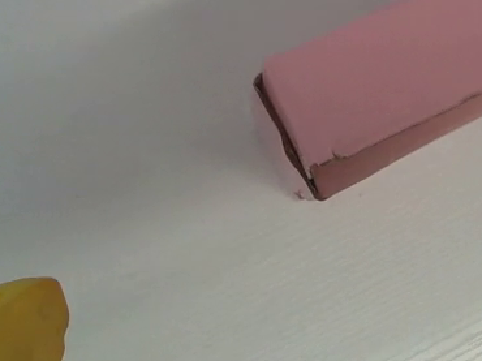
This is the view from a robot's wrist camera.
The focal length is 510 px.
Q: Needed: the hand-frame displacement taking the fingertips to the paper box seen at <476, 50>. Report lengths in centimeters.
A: In the tool frame, the paper box seen at <476, 50> is offset from the fingertips by 4.9 cm to the right, 2.2 cm up and 7.7 cm forward.
